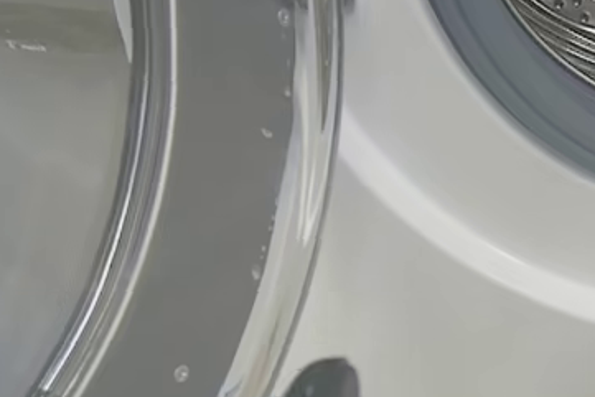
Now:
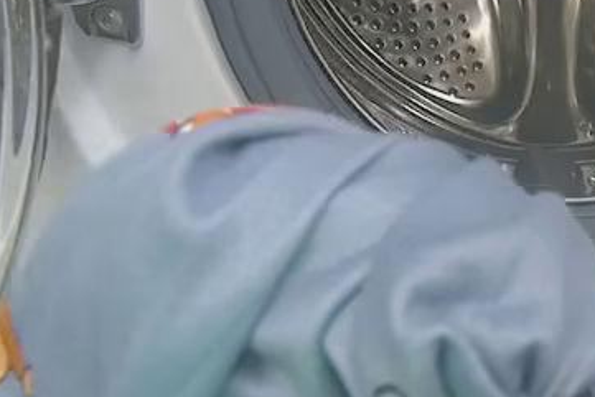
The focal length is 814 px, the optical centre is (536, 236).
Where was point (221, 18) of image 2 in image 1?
out of view
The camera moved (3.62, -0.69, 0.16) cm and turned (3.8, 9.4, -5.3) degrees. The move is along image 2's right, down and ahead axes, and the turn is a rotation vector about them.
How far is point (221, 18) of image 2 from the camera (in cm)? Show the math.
Same point in image 1: out of view, so can't triangulate
Estimated depth: about 33.9 cm
